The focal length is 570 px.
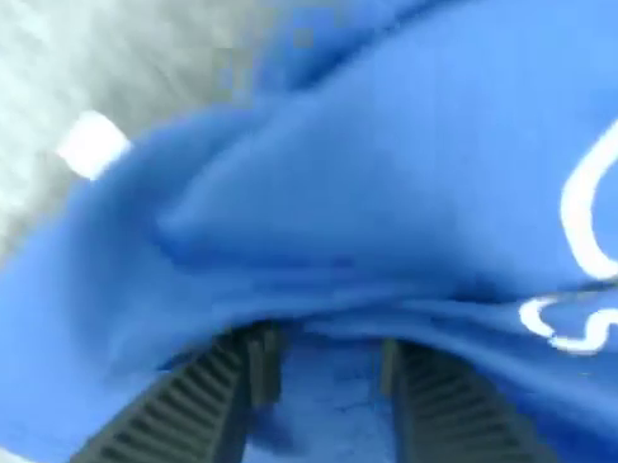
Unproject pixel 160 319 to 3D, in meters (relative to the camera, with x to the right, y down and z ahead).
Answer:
(-0.033, 0.019, 0.126)

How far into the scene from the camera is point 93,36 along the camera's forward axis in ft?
0.501

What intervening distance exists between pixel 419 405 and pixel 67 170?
115mm

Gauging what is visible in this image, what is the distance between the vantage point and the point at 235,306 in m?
0.125

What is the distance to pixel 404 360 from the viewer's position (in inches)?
4.49

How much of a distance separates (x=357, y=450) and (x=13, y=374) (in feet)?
0.266

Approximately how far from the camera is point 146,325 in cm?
12.7

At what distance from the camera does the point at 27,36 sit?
0.157 metres

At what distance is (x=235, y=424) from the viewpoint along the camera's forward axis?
10.5 centimetres

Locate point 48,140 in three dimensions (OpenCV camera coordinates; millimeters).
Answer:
(-72, -25, 159)

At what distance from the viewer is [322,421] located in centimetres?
13.4

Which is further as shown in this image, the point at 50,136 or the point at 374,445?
the point at 50,136

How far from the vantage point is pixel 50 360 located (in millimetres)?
130

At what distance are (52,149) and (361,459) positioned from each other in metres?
0.115

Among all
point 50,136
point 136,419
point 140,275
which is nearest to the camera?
point 136,419

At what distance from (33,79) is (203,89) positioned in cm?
4.9

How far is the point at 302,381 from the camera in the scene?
0.434ft

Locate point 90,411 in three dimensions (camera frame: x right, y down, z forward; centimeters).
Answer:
(-5.1, 4.2, 13.4)

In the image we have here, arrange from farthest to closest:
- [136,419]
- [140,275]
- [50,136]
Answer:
[50,136] > [140,275] > [136,419]

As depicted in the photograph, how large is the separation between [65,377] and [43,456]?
26 mm

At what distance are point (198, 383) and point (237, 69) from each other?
80 mm

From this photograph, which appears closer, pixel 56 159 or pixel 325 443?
pixel 325 443

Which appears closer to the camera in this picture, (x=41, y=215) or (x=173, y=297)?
(x=173, y=297)
